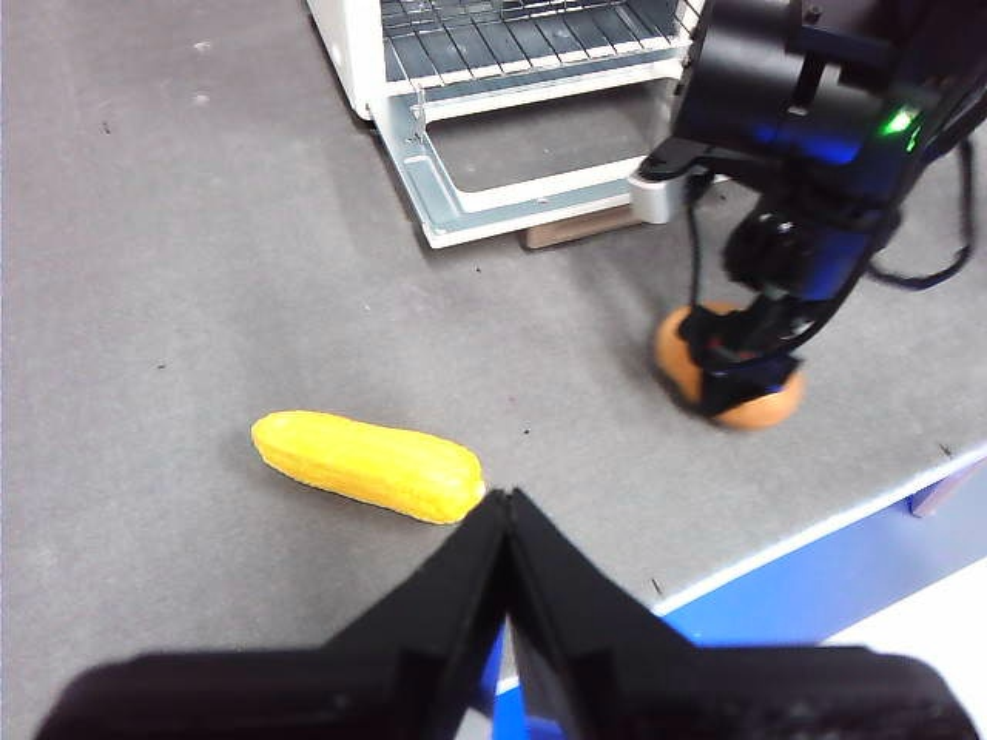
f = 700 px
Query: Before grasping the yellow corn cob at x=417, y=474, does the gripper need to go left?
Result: yep
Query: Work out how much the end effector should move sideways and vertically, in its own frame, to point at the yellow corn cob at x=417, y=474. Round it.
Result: 5 centimetres left / 11 centimetres down
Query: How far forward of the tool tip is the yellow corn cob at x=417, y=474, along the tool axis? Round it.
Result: 22 centimetres
